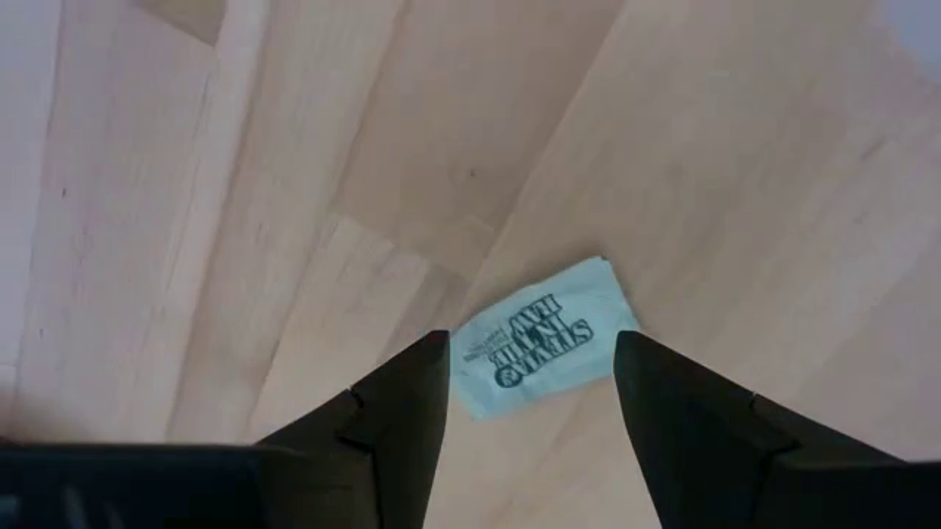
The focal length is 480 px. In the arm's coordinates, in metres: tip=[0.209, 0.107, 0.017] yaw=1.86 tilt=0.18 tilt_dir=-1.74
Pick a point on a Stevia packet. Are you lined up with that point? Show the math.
Stevia packet: at (543, 341)
Where the gripper would land: (527, 308)
Gap right in the image ≈ 0.005 m
Gap up in the image ≈ -0.010 m
Image right, in the arm's axes = (cos(yaw), sin(yaw)) = (cos(1.86), sin(1.86)) = (-0.285, 0.958)
Image up, in the arm's axes = (-sin(yaw), cos(yaw)) = (-0.958, -0.285)
Move = gap right × image right + gap up × image up = 0.005 × (-0.285, 0.958) + (-0.010) × (-0.958, -0.285) = (0.008, 0.008) m
New position = tip + move = (0.209, 0.107) + (0.008, 0.008) = (0.217, 0.115) m
Distance to move = √(0.008² + 0.008²) = 0.011 m
Lined up (within 0.02 m)? 0.011 < 0.02, so yes
